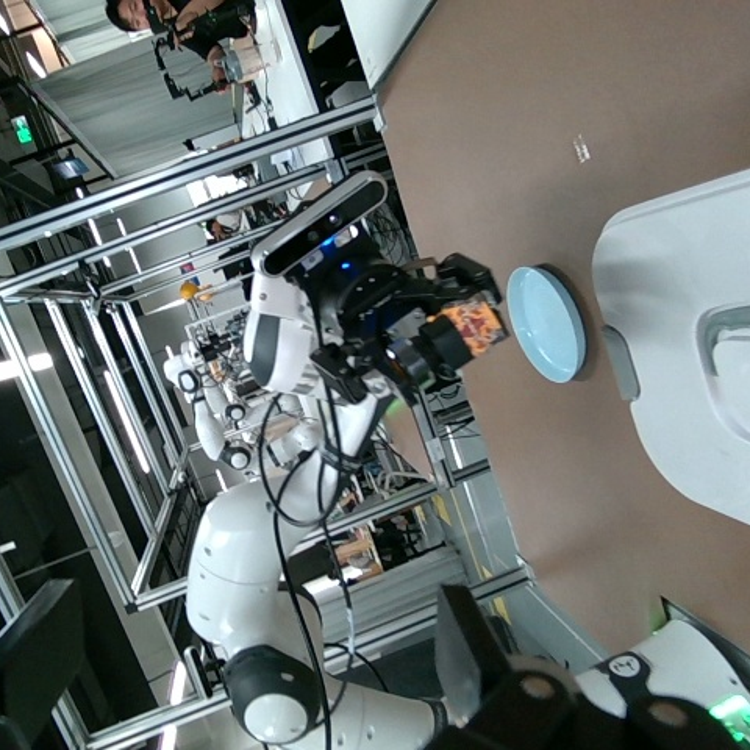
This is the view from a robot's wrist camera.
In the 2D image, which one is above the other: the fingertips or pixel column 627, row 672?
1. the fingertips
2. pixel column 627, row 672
1

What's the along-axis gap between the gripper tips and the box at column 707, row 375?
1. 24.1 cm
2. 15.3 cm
1

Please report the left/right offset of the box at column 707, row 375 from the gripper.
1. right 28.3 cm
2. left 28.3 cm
1

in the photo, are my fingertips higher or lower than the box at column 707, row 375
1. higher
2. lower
2

